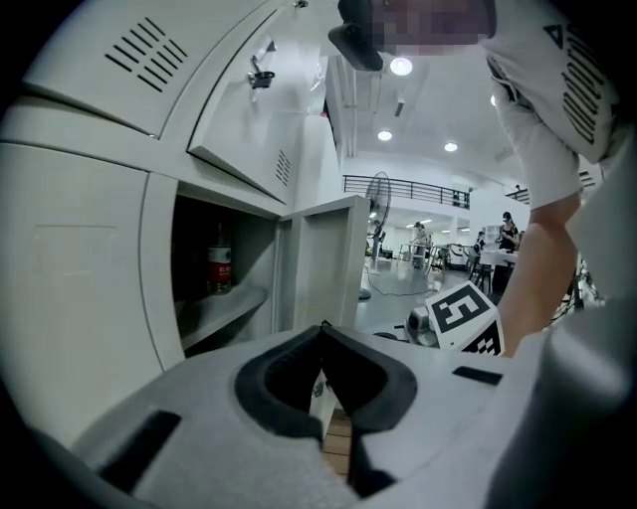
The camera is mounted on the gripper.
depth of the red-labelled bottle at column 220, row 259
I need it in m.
0.332 m

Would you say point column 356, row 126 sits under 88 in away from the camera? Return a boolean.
false

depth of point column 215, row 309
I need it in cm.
26.4 cm

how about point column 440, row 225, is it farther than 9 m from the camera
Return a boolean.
false

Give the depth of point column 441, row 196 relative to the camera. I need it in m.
5.434 m

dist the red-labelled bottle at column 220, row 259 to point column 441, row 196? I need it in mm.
8010 mm

